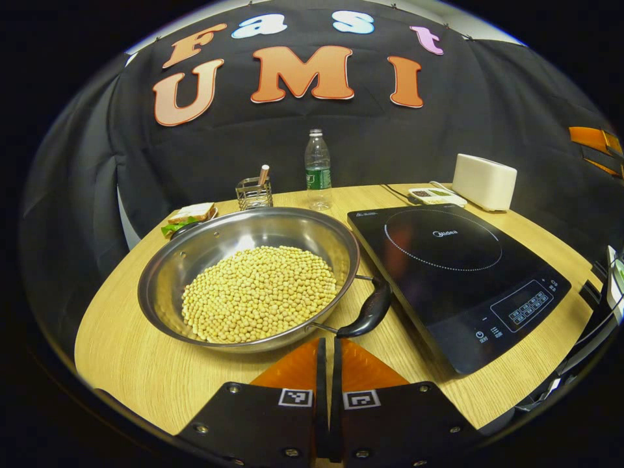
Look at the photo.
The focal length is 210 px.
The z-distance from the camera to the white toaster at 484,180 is 447 mm.
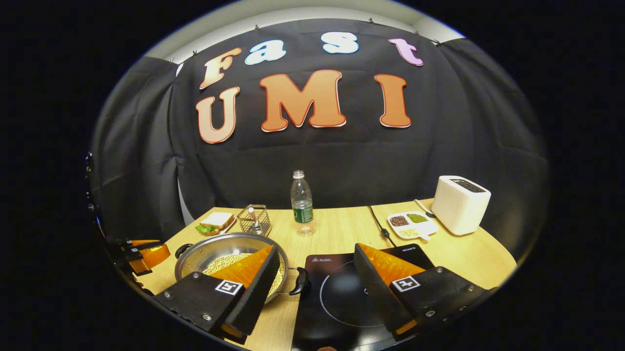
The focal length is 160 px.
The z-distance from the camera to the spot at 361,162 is 709 mm.
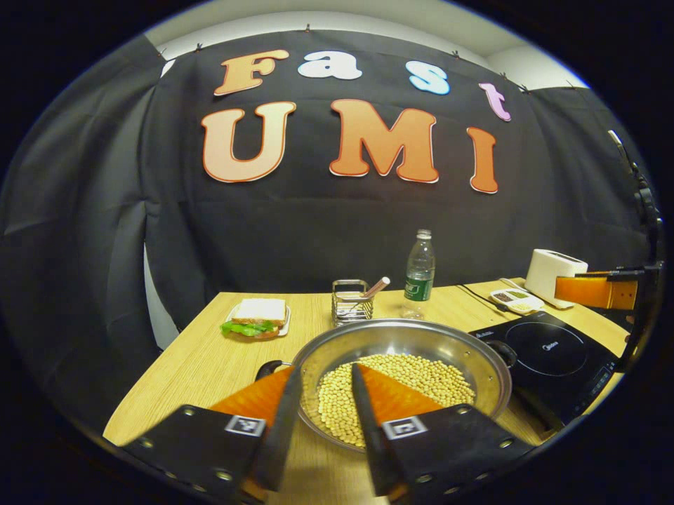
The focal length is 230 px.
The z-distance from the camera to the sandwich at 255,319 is 396 mm.
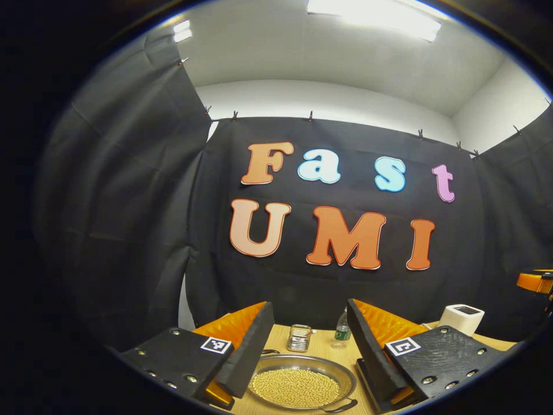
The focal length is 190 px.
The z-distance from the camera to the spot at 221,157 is 1116 mm.
